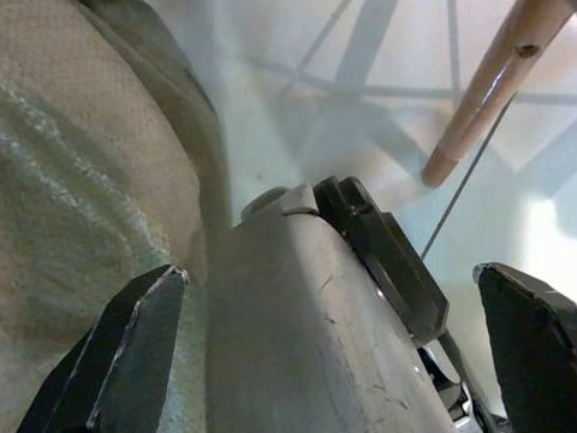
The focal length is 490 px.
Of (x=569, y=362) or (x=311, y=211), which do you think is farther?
(x=311, y=211)

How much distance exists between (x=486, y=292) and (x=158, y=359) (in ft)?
0.23

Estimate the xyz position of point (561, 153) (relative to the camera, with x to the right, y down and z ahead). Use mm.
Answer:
(282, -65, 500)

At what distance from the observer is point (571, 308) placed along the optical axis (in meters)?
0.08

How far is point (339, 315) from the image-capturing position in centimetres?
14.5

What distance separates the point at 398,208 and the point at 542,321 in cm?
46.9

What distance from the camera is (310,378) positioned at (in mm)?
128

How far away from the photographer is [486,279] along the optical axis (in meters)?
0.11

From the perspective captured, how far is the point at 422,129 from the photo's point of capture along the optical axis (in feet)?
1.80

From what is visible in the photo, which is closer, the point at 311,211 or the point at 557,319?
the point at 557,319

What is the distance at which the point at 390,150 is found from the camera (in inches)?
21.74

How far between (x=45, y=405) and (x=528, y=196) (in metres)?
0.52

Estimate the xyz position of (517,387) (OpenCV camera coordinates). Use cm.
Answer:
(4.3, 3.2, 9.0)

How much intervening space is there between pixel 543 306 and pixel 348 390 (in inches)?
2.17

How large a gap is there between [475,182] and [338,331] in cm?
43.2

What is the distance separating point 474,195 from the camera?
521mm

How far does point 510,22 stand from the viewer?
282mm

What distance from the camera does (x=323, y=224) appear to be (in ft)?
0.71

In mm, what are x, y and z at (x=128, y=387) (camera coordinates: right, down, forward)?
(-26, 28, 78)

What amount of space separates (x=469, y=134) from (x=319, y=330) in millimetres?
319
